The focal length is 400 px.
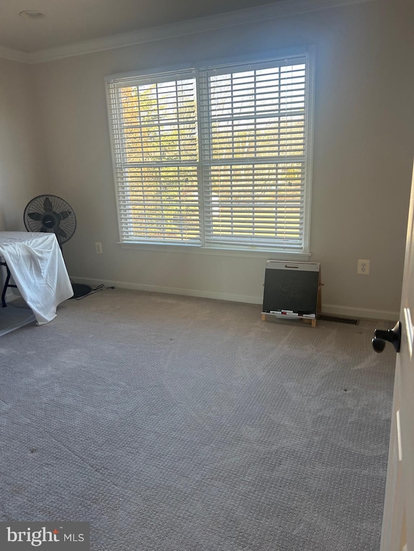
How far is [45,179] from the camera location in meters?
4.42

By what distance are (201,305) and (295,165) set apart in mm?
1487

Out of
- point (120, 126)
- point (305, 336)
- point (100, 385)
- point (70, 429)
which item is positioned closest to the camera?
point (70, 429)

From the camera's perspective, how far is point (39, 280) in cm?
332

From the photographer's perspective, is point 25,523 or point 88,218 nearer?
point 25,523

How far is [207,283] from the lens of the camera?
12.7 feet

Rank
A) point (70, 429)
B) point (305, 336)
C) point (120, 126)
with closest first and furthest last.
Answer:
point (70, 429), point (305, 336), point (120, 126)

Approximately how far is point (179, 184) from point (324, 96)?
4.76ft

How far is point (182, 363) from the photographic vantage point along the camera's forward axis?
8.71ft

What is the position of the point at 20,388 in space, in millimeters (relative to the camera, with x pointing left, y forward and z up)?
(1127, 2402, -684)

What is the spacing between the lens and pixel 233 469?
172cm

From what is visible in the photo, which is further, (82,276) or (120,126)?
(82,276)

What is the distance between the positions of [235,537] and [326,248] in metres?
2.39

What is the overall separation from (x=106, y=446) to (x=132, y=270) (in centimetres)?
252

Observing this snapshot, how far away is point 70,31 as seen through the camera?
3.44 meters

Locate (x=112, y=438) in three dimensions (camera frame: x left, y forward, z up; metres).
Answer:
(0.46, 1.94, -0.80)

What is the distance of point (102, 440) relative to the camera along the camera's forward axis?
1.92 meters

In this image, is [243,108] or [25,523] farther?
[243,108]

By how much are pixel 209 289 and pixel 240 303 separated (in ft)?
1.16

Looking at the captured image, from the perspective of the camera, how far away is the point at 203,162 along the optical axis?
141 inches

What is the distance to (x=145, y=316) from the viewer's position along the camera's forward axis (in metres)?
3.51

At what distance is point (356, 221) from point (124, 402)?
2.20 m

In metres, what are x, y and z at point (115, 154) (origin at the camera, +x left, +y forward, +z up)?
(0.91, 3.96, 1.21)
